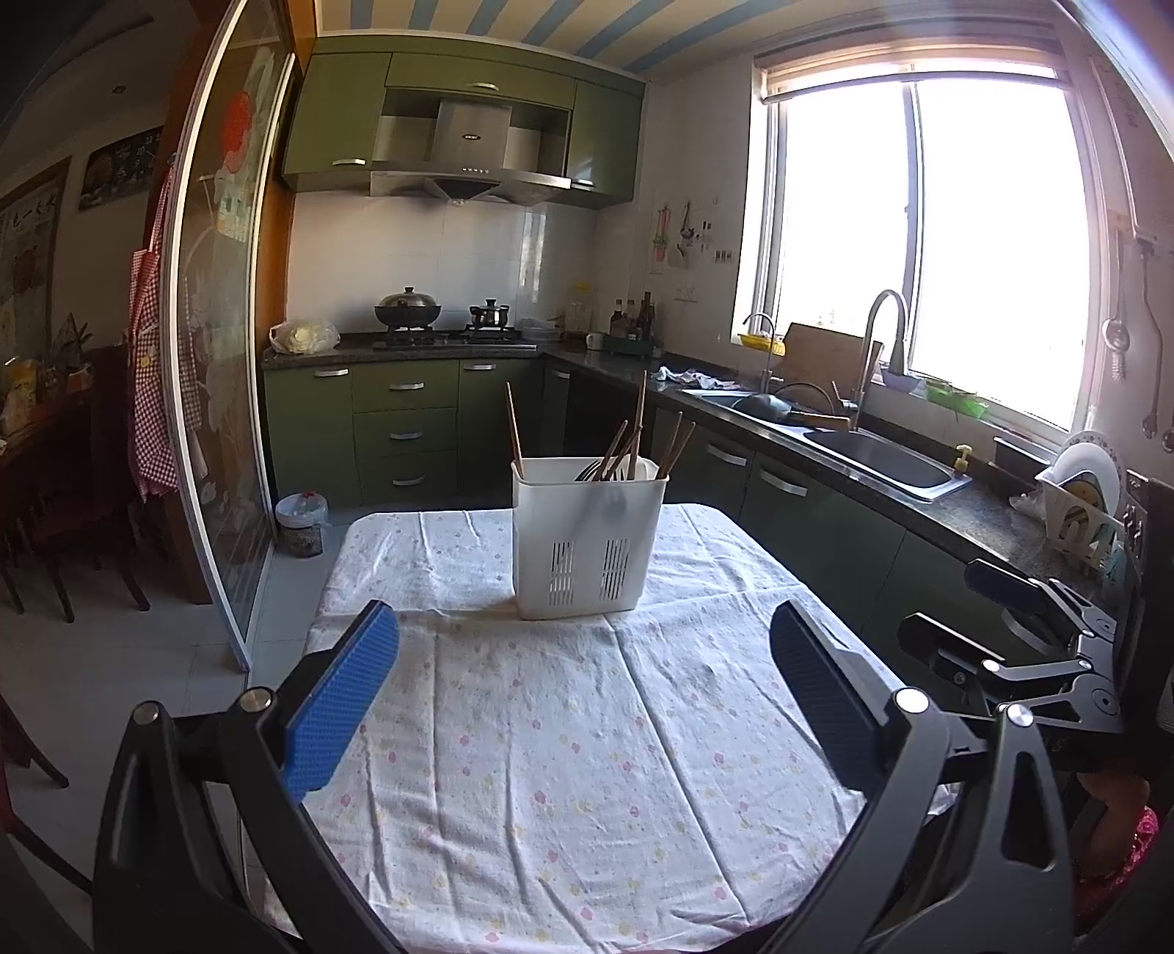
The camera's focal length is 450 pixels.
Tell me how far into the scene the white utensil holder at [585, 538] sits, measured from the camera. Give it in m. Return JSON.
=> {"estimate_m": 0.43}
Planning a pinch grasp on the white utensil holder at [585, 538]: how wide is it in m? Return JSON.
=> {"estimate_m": 0.14}
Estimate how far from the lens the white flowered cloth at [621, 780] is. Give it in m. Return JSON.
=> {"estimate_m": 0.28}
